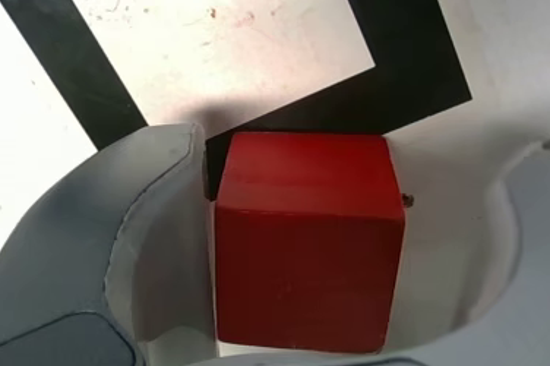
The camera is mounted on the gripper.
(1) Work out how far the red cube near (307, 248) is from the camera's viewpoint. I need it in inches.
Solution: 4.7 inches.
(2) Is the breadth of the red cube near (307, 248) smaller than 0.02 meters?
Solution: No.
